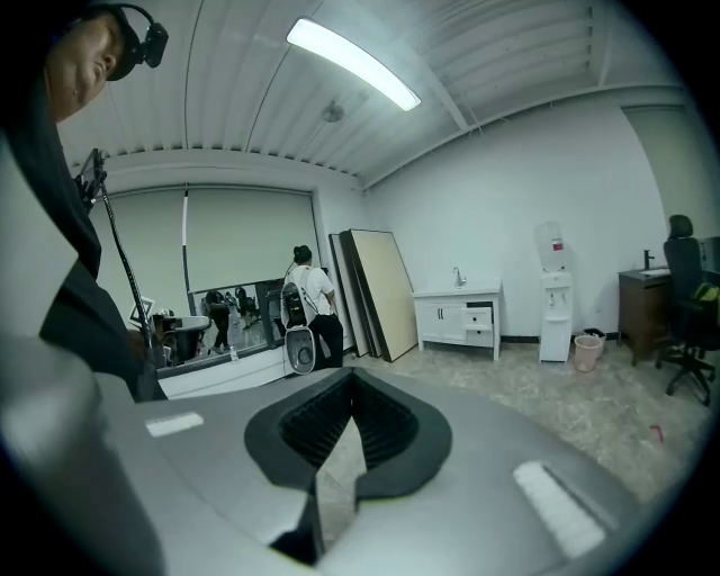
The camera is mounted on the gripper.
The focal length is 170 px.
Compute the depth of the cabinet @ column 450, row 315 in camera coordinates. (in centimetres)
It's about 182 centimetres away.
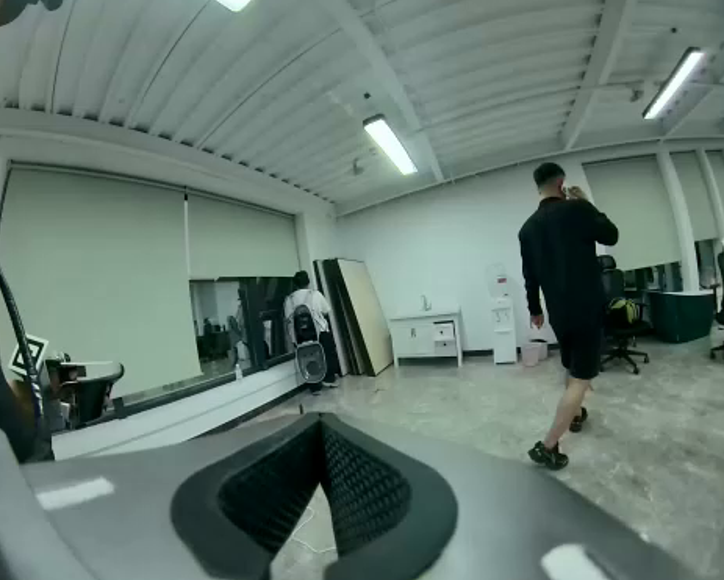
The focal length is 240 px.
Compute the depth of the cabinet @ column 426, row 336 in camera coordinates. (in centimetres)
It's about 344 centimetres away.
